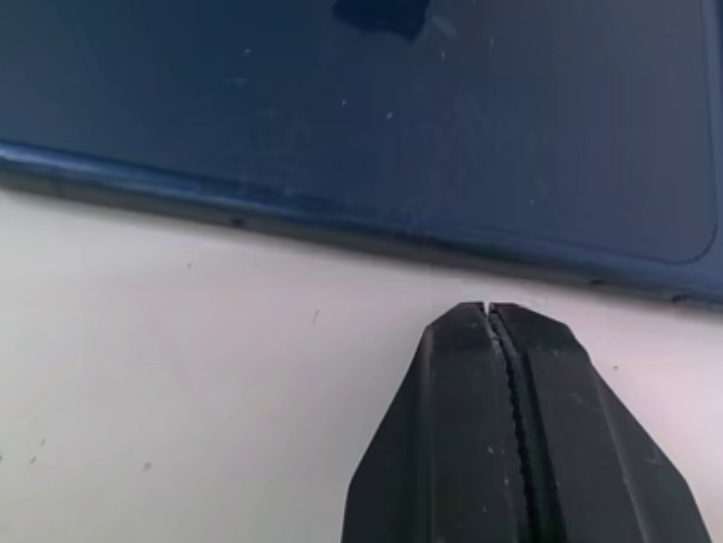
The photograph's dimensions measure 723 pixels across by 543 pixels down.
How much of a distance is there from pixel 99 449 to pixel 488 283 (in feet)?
0.191

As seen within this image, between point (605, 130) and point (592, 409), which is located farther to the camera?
point (605, 130)

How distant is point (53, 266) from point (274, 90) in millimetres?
39

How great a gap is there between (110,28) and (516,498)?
0.083 metres

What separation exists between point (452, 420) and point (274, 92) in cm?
5.7

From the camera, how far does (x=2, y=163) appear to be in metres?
0.096

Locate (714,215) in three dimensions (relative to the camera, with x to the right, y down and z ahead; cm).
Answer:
(5.7, -0.9, 11.1)

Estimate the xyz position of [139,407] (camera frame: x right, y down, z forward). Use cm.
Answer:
(-2.9, 1.8, 9.7)

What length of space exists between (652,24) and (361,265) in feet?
0.216

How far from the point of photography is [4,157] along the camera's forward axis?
0.096 meters

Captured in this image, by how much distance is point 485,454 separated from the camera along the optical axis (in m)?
0.062

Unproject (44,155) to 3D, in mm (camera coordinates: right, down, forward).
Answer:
(-40, -15, 96)

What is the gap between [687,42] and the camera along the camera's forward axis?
0.391ft

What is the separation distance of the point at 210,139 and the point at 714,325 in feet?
0.272

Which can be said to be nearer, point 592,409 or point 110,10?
point 592,409

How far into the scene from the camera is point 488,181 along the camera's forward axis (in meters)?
0.103

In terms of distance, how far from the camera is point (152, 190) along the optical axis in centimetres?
9.7

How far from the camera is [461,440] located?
0.063 m

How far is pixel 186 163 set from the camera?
97 mm

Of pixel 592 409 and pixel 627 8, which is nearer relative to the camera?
pixel 592 409

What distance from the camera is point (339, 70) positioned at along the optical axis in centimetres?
10.5
